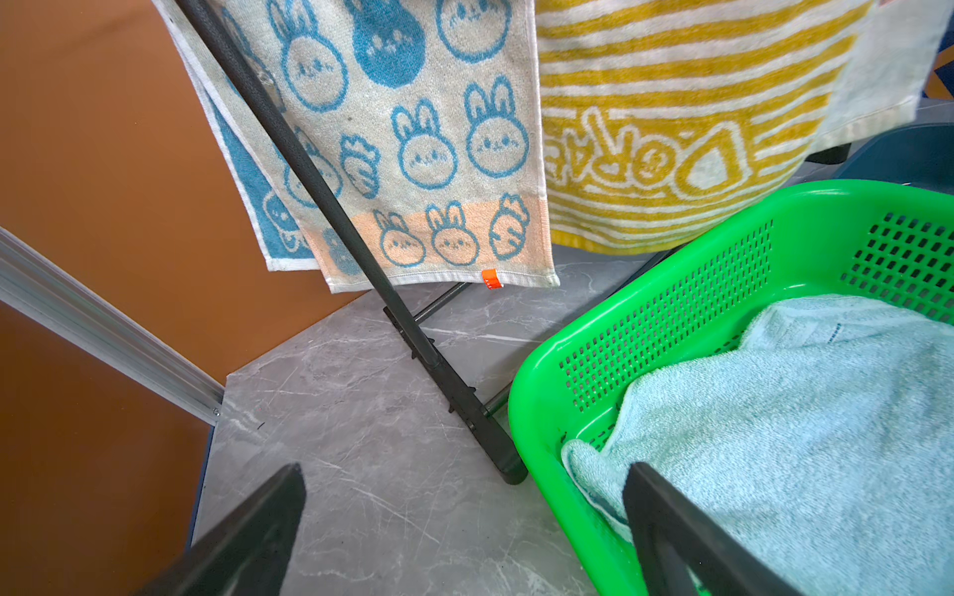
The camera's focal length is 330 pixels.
Question: Should the jaws be shifted right to match up with the green basket @ <846, 237>? Answer yes or no.
Answer: Yes.

Question: Please report the distance between the fingertips and the plain pale blue-green terry towel @ <800, 431>. Answer in millimeters. Just the number.
Answer: 263

Question: How far forward must the end effector still travel before its fingertips draw even with the green basket @ <846, 237>? Answer in millimeters. Just the number.
Answer: 234

